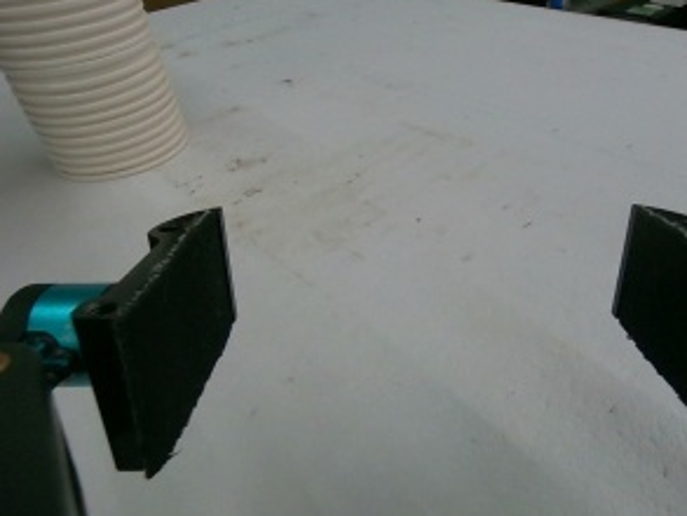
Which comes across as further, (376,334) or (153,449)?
(376,334)

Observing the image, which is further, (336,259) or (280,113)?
(280,113)

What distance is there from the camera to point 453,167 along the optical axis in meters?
0.242

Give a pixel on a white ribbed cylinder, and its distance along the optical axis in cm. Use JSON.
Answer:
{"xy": [87, 78], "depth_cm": 24.4}

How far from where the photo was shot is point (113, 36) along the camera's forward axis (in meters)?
0.242

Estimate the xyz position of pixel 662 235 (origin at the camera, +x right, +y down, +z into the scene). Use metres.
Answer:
(0.059, -0.004, 0.090)

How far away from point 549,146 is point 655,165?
49 millimetres

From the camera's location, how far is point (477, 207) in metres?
0.213

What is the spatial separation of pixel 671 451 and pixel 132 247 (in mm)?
206

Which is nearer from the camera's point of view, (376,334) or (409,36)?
(376,334)

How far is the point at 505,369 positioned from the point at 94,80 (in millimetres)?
222

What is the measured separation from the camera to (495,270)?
7.13 inches

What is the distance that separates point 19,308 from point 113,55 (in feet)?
0.654

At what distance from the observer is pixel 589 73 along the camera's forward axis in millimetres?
312

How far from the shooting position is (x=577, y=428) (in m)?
0.130

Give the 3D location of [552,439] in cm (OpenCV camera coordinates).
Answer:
(5.5, 4.8, 12.8)

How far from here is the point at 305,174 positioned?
0.829 ft

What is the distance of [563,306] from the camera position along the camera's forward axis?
16.3cm
